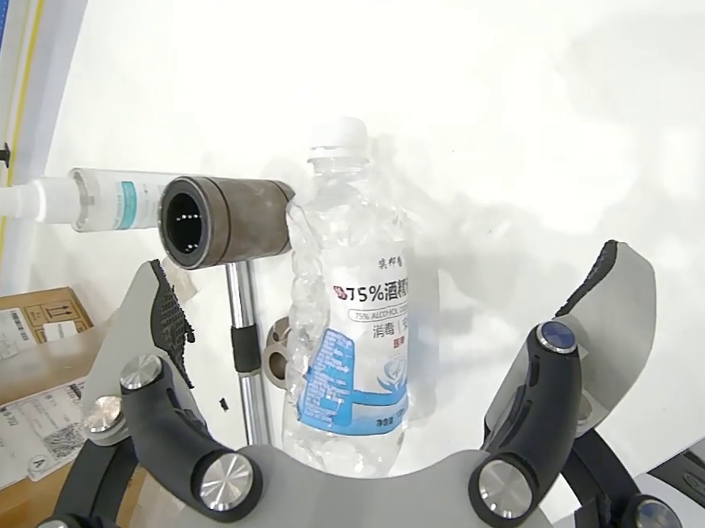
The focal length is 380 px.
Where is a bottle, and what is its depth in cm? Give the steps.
Location: (89, 199)
Edge pixels: (74, 229), (78, 168)
Size in the image = √((78 - 74)² + (229 - 168)²) = 61 px
Real size ≈ 3.6 cm
Distance from the camera = focal length × real size / size in the image = 380 × 3.6 / 61 = 22.4 cm
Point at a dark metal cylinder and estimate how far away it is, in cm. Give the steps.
Location: (212, 222)
Edge pixels: (223, 262), (227, 178)
Size in the image = √((227 - 223)² + (262 - 178)²) = 84 px
Real size ≈ 4.7 cm
Distance from the camera = focal length × real size / size in the image = 380 × 4.7 / 84 = 21.3 cm
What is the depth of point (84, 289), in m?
0.46
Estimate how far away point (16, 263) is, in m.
2.72
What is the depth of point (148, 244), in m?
0.37
